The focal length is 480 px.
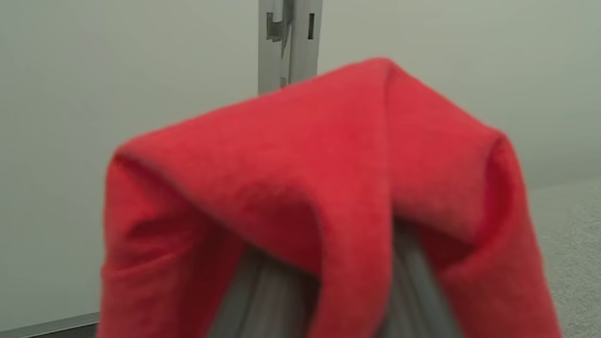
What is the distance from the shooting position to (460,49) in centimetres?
71.5

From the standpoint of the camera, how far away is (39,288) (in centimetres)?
69.2

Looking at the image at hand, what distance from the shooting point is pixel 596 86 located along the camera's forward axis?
86.2 cm

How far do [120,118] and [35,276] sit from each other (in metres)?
0.259

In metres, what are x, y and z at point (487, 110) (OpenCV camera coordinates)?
(0.319, -0.099, 0.796)

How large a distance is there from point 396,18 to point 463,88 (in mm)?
185

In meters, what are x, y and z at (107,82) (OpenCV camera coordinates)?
(-0.234, -0.105, 0.575)

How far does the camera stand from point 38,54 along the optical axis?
534 millimetres

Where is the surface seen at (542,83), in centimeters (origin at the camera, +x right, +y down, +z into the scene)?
(42.5, -14.9, 80.9)

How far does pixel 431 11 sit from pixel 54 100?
1.687ft

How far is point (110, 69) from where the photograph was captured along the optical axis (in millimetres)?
569

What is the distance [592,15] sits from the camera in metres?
0.770

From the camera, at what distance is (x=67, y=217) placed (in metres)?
0.649

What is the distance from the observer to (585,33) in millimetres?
787

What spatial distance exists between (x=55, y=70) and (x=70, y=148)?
103 millimetres

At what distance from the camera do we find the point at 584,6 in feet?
2.472
